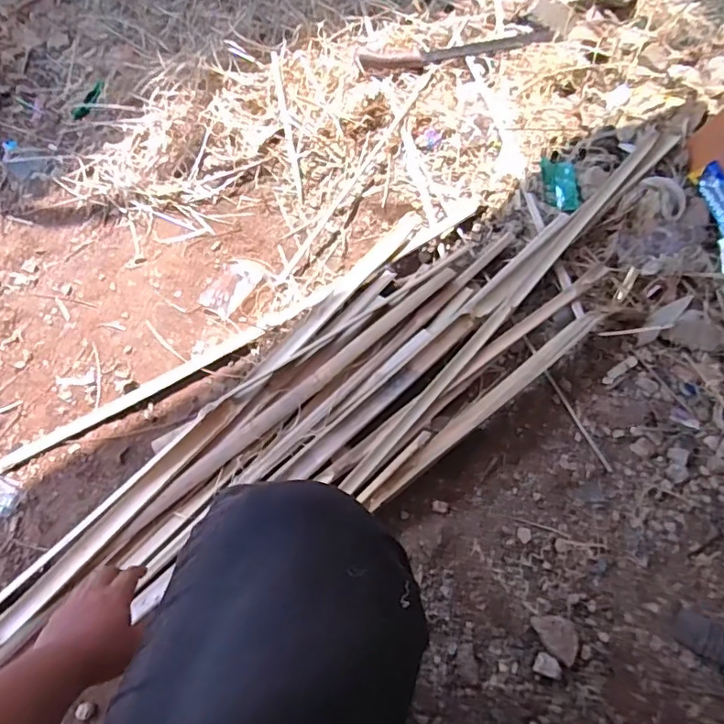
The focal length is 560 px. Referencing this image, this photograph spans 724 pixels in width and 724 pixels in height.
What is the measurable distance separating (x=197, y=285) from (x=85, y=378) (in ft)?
0.77

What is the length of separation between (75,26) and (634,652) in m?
1.63

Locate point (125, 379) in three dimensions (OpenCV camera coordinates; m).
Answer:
(-0.376, 0.028, 0.886)

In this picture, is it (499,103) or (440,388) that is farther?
(499,103)

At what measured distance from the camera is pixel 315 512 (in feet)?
1.23

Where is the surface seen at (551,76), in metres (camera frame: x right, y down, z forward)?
(0.365, -0.550, 1.076)

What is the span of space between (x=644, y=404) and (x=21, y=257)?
109.9cm

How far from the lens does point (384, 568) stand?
0.37 m

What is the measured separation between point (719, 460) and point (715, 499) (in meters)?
0.06

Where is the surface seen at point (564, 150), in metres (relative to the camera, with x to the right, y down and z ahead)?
(0.368, -0.383, 1.013)

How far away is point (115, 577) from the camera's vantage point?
0.61 m

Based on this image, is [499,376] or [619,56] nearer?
[499,376]

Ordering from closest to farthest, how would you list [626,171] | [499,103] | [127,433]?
[127,433] < [626,171] < [499,103]

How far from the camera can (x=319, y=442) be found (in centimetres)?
80.6

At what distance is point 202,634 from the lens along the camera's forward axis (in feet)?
1.08

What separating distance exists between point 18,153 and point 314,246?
2.180ft

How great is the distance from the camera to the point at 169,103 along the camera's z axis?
1079 mm

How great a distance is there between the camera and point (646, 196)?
3.163 feet

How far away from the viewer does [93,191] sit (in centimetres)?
107.6

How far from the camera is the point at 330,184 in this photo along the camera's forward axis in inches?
42.41

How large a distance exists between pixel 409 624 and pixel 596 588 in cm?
48.0

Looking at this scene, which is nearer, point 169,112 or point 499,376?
point 499,376

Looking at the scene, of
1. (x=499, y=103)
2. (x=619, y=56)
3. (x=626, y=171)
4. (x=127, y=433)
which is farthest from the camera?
(x=619, y=56)
